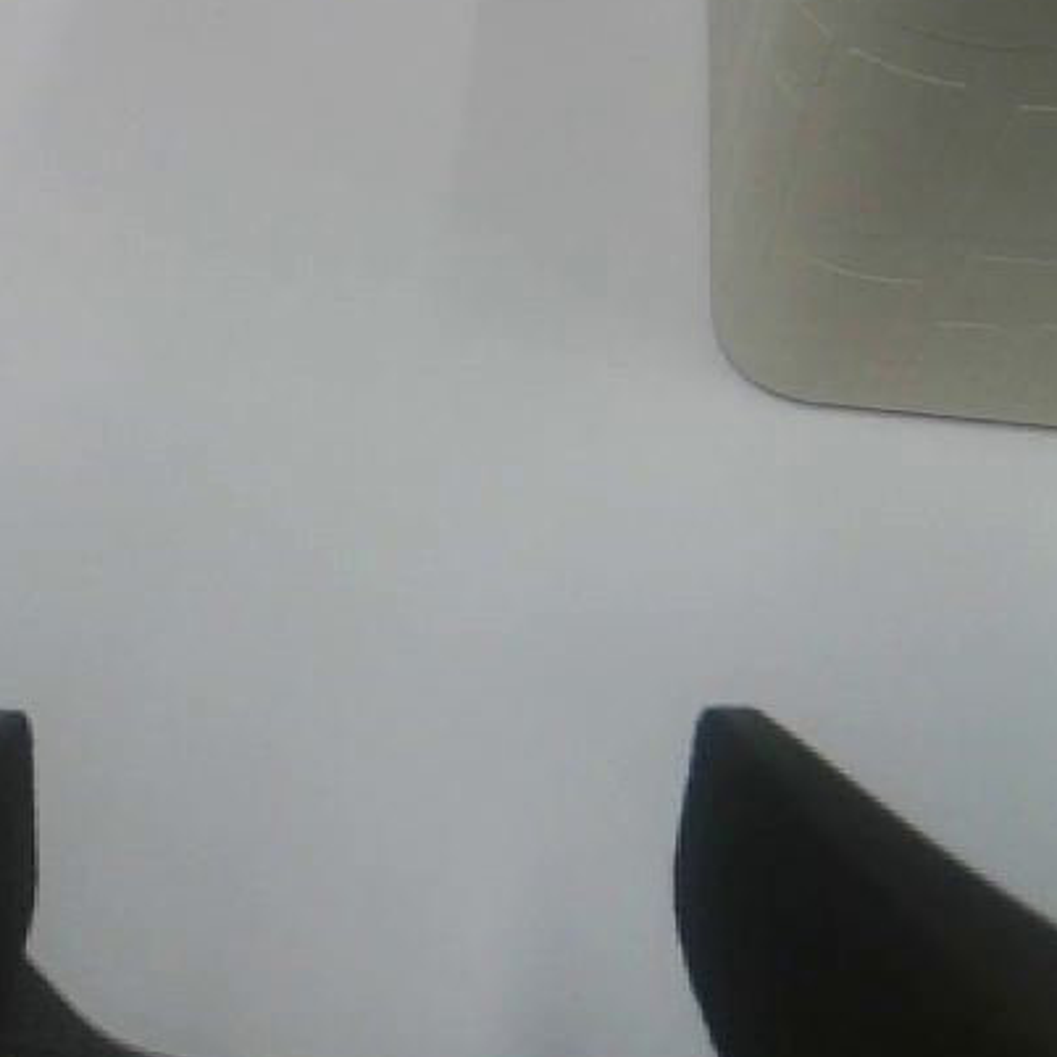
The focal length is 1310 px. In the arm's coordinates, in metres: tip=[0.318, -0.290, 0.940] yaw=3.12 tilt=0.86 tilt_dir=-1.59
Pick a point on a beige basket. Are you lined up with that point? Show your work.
Beige basket: at (961, 138)
Spot straight below the gripper: (329, 1029)
Error right in the image ≈ 0.138 m
Error up in the image ≈ 0.175 m
Image right, in the arm's axes = (cos(yaw), sin(yaw)) = (cos(3.12), sin(3.12)) = (-1.000, 0.022)
Image up, in the arm's axes = (-sin(yaw), cos(yaw)) = (-0.022, -1.000)
Move = error right × image right + error up × image up = 0.138 × (-1.000, 0.022) + 0.175 × (-0.022, -1.000) = (-0.142, -0.172) m
New position = tip + move = (0.318, -0.290) + (-0.142, -0.172) = (0.176, -0.462) m
Length of the move = √((-0.142)² + (-0.172)²) = 0.223 m
Lined up (within 0.02 m)? 0.223 ≥ 0.02, so no
